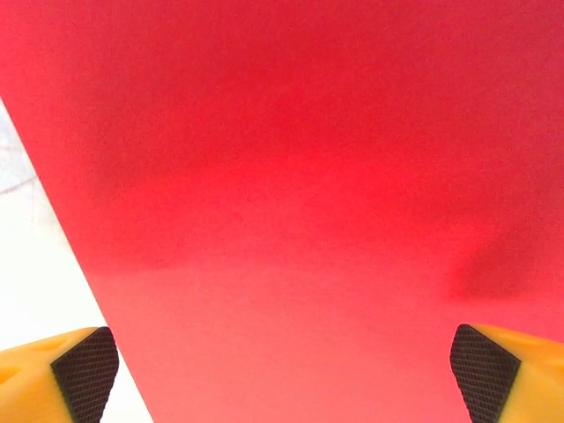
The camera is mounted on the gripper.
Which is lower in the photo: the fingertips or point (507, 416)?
point (507, 416)
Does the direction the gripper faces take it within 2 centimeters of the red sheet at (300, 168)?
no
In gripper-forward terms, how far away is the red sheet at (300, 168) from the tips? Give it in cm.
1.8 centimeters
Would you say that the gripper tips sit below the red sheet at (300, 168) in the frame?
yes
